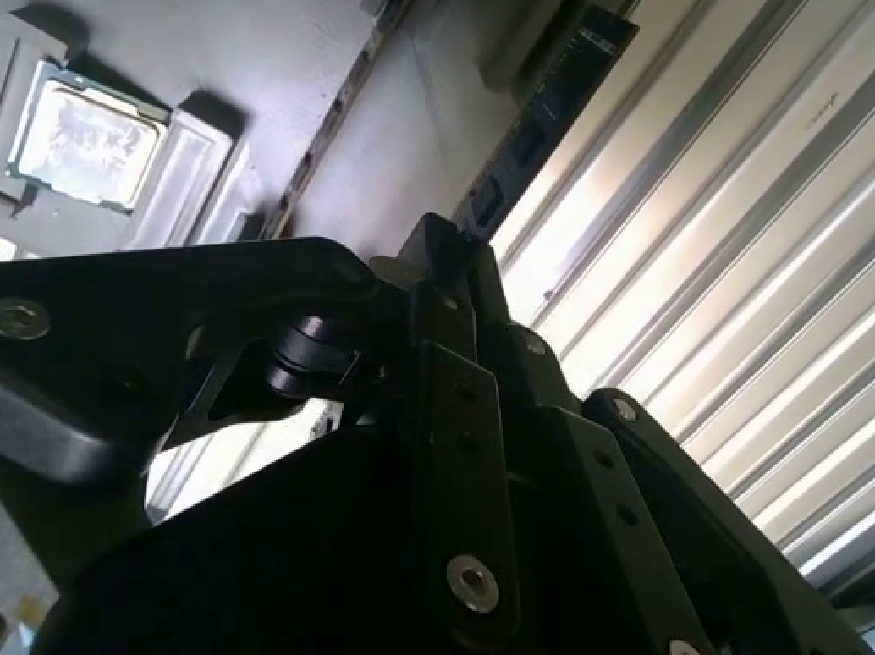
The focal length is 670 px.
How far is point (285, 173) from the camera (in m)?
0.200
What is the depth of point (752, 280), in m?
0.225
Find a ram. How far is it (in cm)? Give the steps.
Location: (550, 114)
Edges: (463, 231), (613, 13)
Size in pixels = √((613 − 463)² + (231 − 13)²) = 265 px
True size ≈ 5.5 cm
Distance = focal length × true size / size in pixels = 670 × 5.5 / 265 = 13.9 cm
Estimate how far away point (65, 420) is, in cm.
6.5
